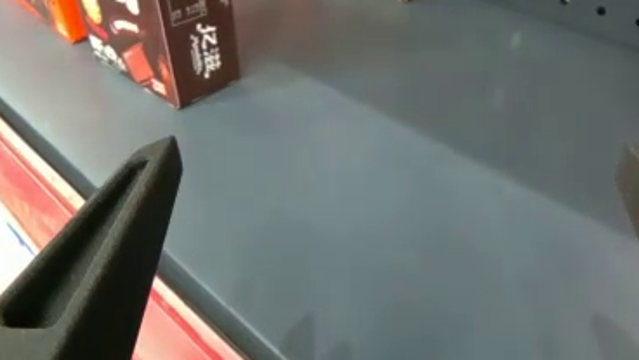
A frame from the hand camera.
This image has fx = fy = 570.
Report the depth value at the shelf seen at (415, 263). I need it in m. Format: JSON Answer: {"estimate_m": 0.199}
The surface at (172, 105) is how far from the camera? I need it in m. Format: JSON Answer: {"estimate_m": 0.287}
I want the one farther from the camera, the surface at (261, 105) or the surface at (337, 220). Format: JSON Answer: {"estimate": "surface at (261, 105)"}
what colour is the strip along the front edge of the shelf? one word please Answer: red
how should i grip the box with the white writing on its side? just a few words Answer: gently by its sides, without crushing it
Tell me whether the surface at (346, 89) is closer to the camera than the surface at (521, 303). Format: JSON Answer: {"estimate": false}
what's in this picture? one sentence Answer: a mostly empty grey shelf with a brown box and part of an orange item at the top left, a red edge along the front, and dark gripper fingers at the sides.
